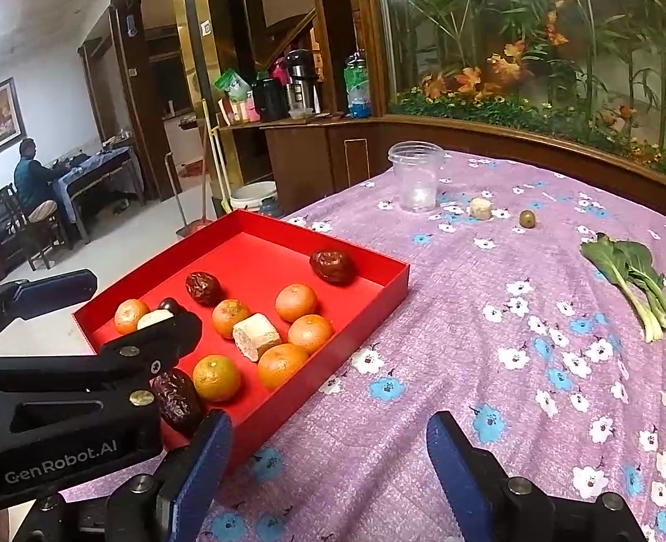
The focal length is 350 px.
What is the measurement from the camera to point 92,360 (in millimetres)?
85

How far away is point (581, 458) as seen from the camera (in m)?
0.15

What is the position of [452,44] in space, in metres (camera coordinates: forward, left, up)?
(1.137, -0.481, 0.950)

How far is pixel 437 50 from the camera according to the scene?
1.20m

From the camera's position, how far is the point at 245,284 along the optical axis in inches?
13.31

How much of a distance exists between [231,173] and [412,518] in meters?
2.27

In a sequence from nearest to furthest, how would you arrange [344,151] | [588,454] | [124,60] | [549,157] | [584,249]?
[588,454], [584,249], [549,157], [344,151], [124,60]

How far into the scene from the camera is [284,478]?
0.17 m

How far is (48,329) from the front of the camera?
1.71m

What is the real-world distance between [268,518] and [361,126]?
155.4cm

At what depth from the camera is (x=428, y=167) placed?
439mm

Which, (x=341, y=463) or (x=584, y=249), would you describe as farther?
(x=584, y=249)

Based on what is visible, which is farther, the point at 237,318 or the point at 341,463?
the point at 237,318

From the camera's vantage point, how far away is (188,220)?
2682 millimetres

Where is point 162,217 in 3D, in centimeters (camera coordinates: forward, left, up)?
(293.0, 156.7, 54.5)

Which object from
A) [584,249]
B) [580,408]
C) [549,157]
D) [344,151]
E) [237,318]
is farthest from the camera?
[344,151]

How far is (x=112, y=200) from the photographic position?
333.8cm

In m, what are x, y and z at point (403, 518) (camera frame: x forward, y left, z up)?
(0.147, -0.039, -0.129)

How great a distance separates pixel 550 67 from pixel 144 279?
4.633 ft

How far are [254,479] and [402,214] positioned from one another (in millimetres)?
379

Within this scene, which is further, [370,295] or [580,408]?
[370,295]

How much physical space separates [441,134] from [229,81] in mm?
1228

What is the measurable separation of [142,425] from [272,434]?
5.71 inches
